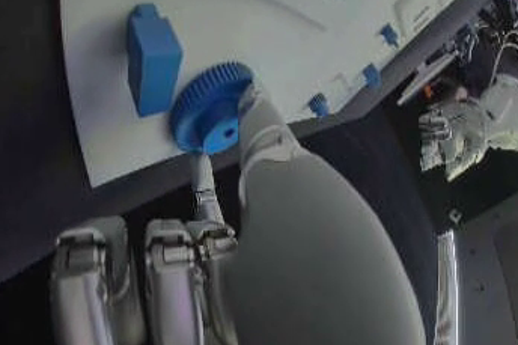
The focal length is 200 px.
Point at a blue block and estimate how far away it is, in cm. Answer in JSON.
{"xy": [154, 58], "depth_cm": 4.5}
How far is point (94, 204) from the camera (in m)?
0.133
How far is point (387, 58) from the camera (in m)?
0.242
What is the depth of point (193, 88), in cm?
9.3
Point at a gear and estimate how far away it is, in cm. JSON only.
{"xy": [213, 109], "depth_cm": 10.2}
